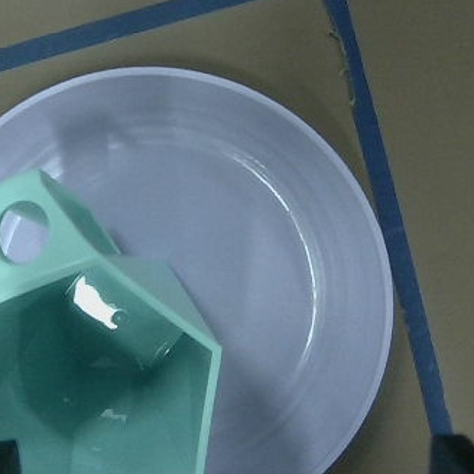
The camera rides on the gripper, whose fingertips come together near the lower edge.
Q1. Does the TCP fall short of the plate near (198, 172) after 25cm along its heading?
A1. no

